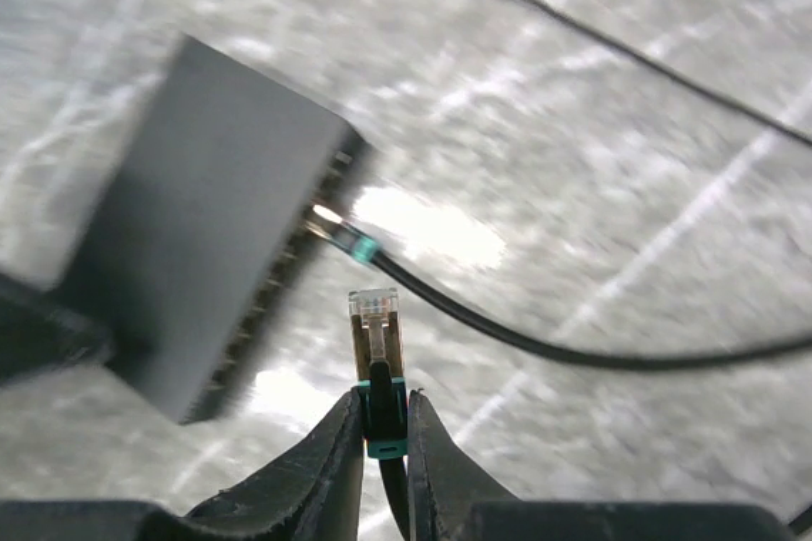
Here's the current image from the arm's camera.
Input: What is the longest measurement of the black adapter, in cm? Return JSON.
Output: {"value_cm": 15.6}
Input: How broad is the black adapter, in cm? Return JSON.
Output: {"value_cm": 10.0}
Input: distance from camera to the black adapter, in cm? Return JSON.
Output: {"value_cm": 25.9}
